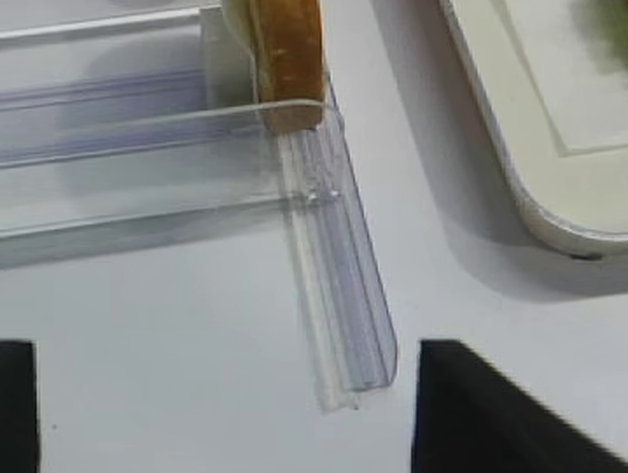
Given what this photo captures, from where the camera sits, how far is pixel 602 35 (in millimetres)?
375

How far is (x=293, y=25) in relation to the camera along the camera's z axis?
264 millimetres

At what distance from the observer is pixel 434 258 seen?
326 millimetres

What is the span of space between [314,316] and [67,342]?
0.088 meters

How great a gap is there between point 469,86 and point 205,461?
7.25 inches

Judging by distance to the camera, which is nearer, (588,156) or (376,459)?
(376,459)

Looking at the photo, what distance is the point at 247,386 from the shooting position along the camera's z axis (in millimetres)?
297

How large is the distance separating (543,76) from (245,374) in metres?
0.174

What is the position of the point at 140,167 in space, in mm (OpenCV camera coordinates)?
(-69, -28, 336)

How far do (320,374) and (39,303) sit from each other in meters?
0.105

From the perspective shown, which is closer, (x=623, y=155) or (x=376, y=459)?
(x=376, y=459)

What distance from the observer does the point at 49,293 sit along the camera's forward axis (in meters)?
0.307

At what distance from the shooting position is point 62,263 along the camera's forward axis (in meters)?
0.313

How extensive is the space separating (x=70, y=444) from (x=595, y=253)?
196mm

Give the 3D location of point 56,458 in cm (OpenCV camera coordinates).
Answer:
(-8.5, 7.3, 28.1)

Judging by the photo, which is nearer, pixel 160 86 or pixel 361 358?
pixel 361 358

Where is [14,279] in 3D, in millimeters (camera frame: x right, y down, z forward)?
(-110, 16, 309)

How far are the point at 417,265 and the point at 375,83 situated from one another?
0.086m

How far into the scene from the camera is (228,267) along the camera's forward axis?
318 mm

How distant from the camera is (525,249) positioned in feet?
1.085

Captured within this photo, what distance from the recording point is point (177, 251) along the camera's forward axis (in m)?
0.319
